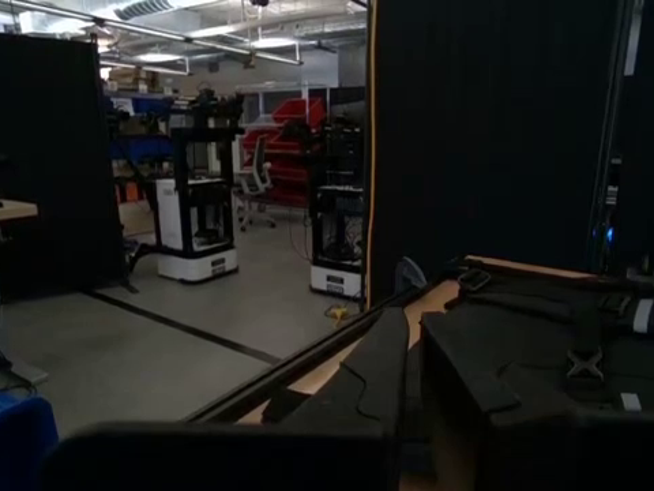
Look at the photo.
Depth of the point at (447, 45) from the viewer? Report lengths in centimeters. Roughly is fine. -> 144 centimeters
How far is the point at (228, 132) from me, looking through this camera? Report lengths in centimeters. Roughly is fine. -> 358 centimeters
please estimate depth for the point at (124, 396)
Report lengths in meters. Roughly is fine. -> 2.20 meters
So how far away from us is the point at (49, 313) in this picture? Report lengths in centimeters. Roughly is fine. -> 322 centimeters
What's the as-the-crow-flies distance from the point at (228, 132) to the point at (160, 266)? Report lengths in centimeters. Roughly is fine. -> 131 centimeters
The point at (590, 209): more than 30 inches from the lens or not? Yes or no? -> yes
